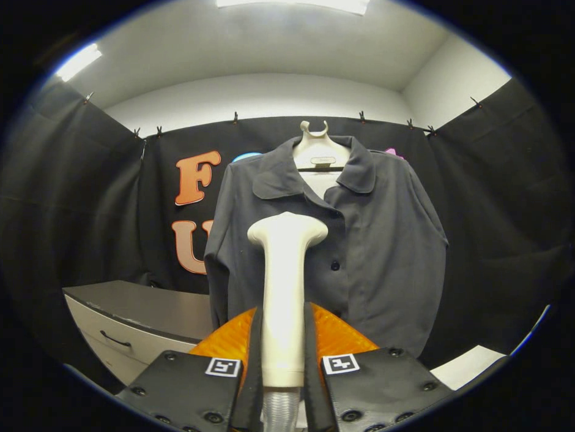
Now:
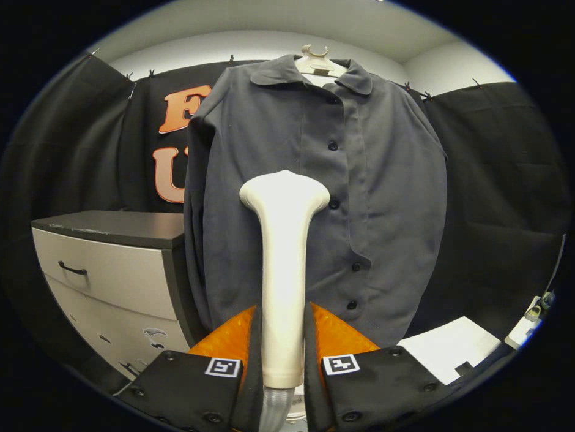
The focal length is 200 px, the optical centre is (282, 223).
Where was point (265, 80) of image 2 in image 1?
[268, 192]
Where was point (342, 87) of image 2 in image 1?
[344, 190]
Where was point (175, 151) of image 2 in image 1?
[193, 225]
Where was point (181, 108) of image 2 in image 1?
[194, 178]
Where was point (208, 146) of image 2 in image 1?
[224, 277]
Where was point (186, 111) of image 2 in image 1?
[199, 182]
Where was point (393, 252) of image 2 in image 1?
[390, 343]
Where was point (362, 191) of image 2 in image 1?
[362, 302]
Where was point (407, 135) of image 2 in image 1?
[409, 230]
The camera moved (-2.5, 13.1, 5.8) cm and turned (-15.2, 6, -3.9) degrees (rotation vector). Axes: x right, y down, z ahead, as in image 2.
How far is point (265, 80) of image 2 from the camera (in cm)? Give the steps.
Match in image 1: (268, 192)
Lens distortion: too large to triangulate
Depth by eye ~ 26.3 cm
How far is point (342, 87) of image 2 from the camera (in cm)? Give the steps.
Match in image 1: (344, 190)
Lens distortion: too large to triangulate
Depth by eye ~ 27.2 cm
